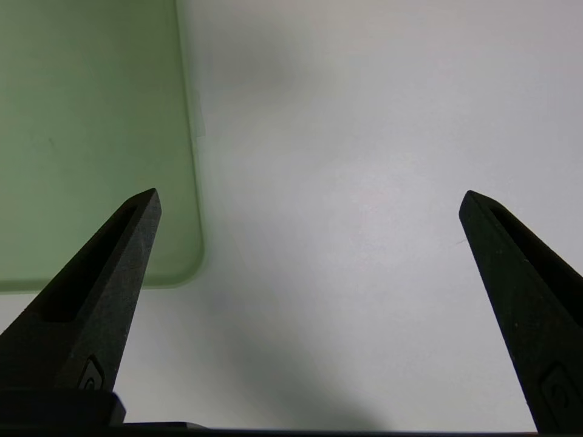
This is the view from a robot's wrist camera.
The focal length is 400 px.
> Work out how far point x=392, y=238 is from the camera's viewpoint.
12.0 in
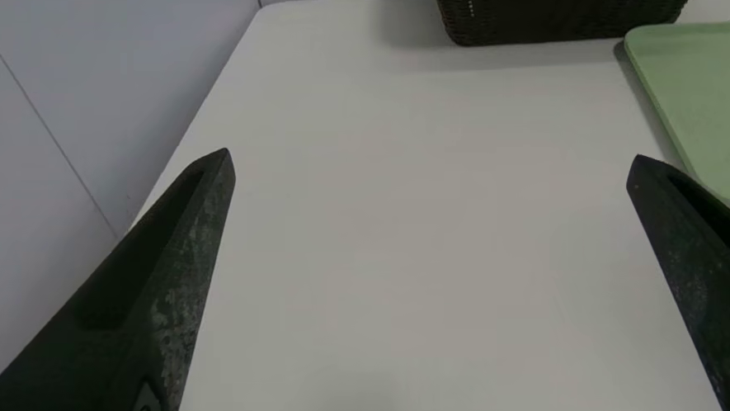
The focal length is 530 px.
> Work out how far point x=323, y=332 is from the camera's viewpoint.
12.9 in
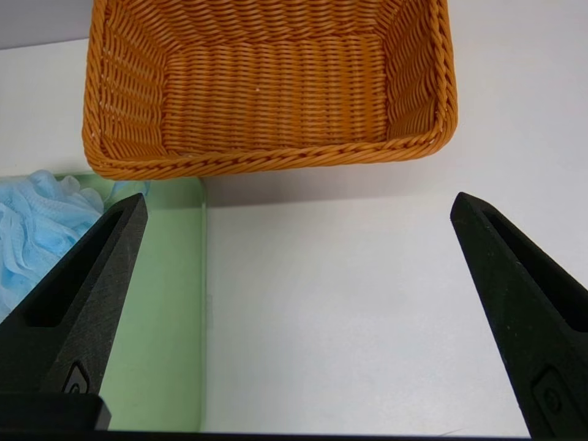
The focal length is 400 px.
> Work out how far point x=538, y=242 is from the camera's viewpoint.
14.3 in
